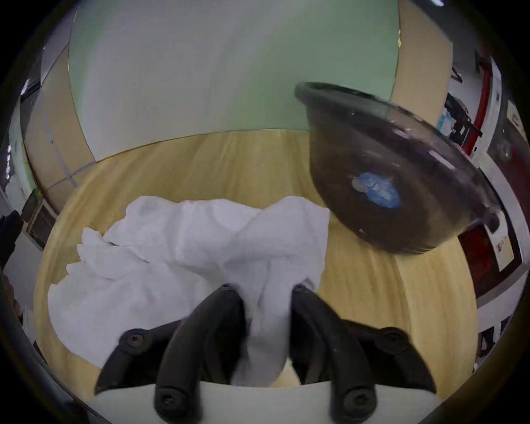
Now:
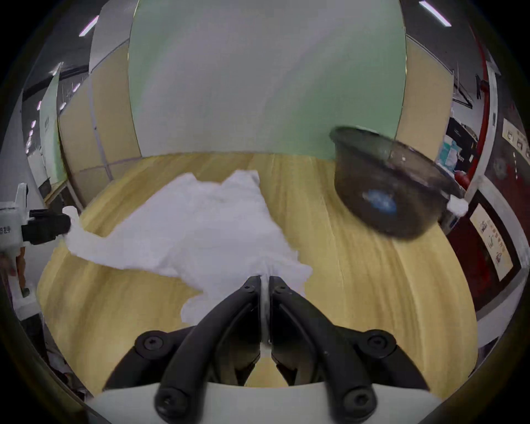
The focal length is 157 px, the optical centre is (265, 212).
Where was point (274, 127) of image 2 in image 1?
[226, 99]
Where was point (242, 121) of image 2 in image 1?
[188, 98]
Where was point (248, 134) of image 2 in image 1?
[197, 112]
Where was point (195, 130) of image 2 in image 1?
[139, 120]
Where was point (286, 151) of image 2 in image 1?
[245, 126]
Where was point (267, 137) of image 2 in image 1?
[219, 111]
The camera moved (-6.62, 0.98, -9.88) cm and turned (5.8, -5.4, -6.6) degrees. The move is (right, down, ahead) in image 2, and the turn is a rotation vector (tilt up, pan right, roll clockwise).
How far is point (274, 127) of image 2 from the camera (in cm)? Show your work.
Match in image 1: (226, 99)
Lens distortion: too large to triangulate
Depth by eye ≈ 47.2 cm
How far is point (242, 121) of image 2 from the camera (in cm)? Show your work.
Match in image 1: (188, 98)
Lens distortion: too large to triangulate
Depth by eye ≈ 46.1 cm
